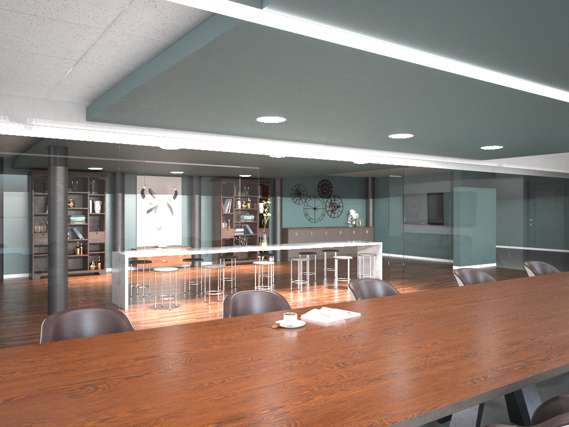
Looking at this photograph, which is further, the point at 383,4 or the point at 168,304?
the point at 168,304

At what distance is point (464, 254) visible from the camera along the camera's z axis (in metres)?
7.45

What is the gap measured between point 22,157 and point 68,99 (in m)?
0.61

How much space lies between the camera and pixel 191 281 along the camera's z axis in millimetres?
4950

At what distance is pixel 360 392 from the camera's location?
4.97ft

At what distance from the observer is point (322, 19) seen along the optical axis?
1984mm

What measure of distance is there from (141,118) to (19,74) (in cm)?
99

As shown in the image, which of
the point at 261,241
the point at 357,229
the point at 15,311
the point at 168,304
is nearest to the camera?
the point at 15,311

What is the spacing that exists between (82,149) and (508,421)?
387cm

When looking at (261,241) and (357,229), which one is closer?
(261,241)

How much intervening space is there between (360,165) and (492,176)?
6.87 feet

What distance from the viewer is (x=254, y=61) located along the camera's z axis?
2550 millimetres

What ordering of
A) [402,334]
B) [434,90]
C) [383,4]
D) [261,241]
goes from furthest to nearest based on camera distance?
[261,241] → [434,90] → [402,334] → [383,4]

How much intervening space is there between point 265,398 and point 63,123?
3.53 metres

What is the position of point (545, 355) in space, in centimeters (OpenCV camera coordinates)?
(101, 55, 190)

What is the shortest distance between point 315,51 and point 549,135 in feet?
12.1

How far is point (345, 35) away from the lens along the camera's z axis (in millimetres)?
2125

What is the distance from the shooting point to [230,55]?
2.44m

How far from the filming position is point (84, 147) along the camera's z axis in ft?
14.3

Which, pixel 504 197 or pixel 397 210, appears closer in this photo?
pixel 397 210

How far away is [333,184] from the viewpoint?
13.6 metres

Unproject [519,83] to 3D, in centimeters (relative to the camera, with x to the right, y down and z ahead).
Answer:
(139, -77, 291)

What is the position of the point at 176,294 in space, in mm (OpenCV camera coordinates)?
(-1065, 797, 4856)
